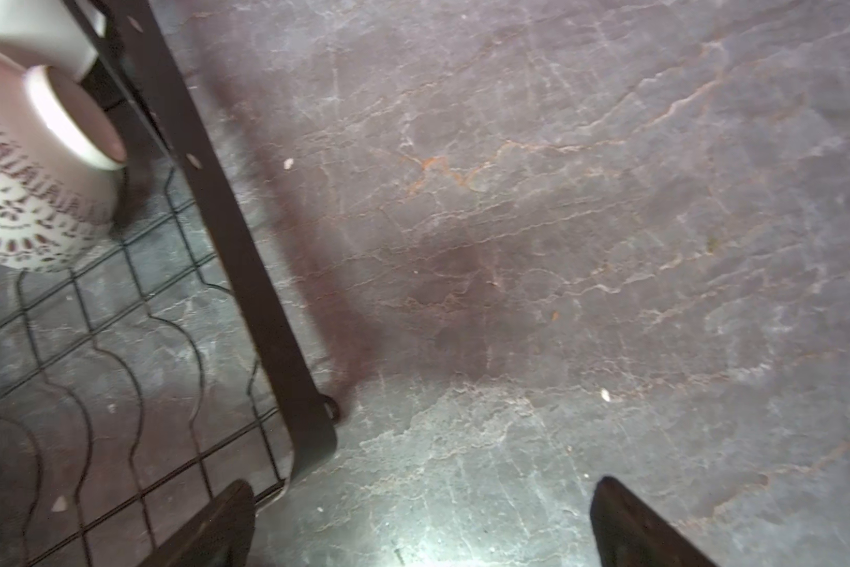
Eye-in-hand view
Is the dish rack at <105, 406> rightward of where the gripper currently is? no
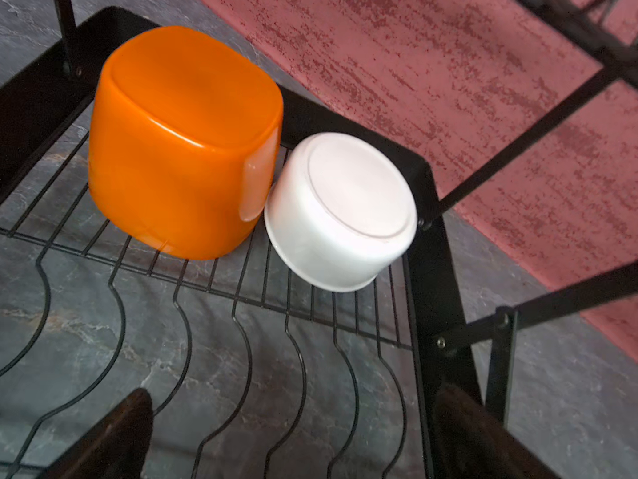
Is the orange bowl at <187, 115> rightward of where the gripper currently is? no
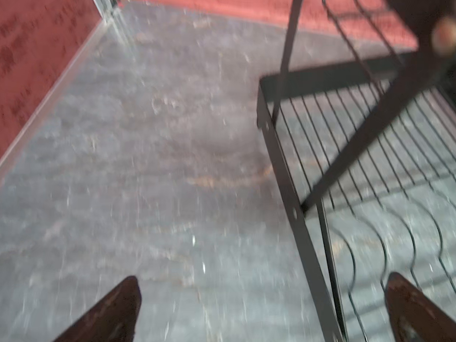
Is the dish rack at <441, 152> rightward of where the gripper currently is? yes
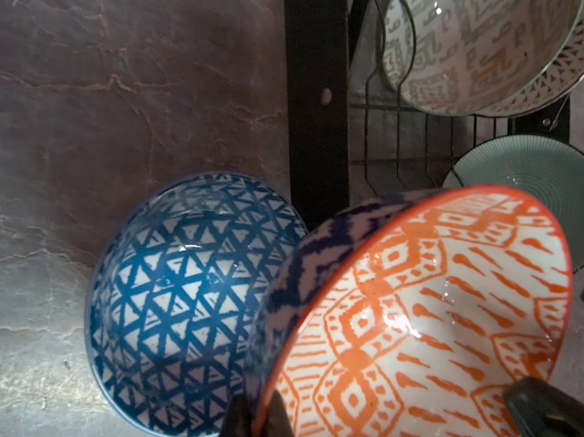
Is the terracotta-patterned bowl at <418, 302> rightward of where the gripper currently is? yes
